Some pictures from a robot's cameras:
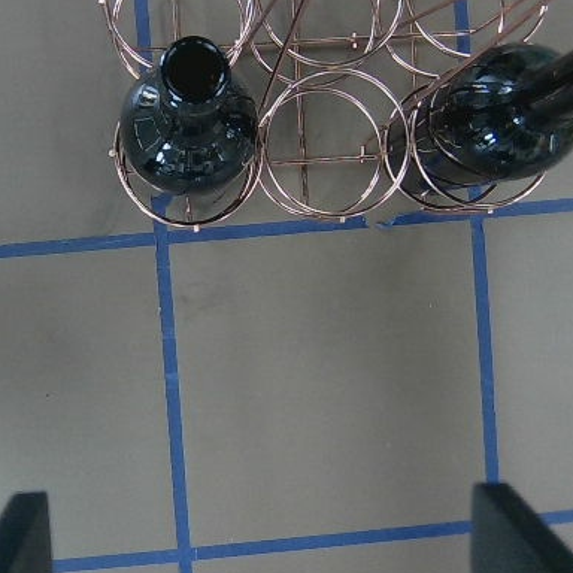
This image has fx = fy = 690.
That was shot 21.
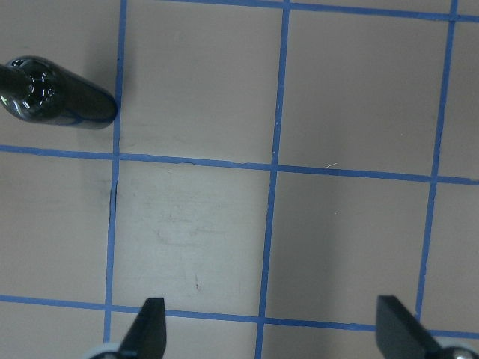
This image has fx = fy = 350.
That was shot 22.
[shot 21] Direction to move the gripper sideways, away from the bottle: right.
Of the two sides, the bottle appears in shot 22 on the left.
